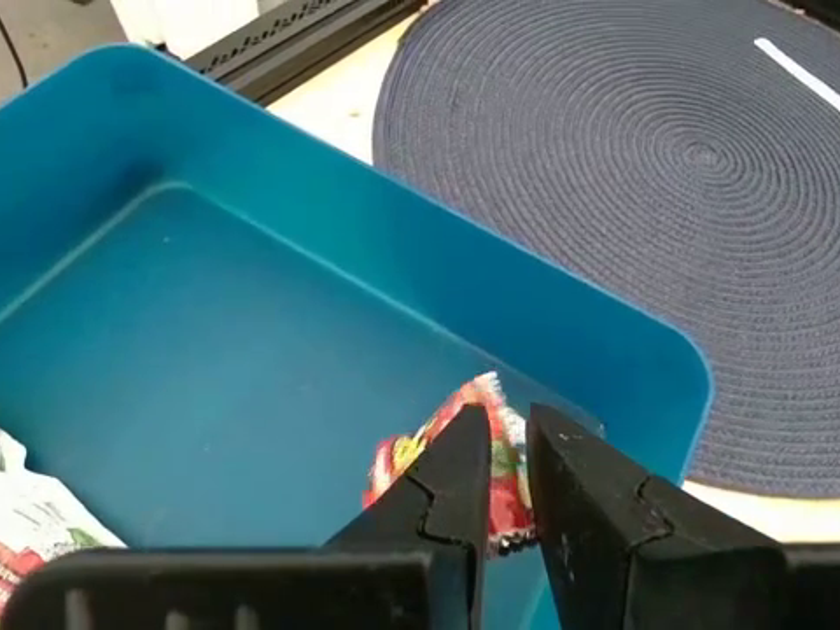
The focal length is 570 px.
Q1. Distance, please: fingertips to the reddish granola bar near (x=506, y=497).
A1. 1.7 cm

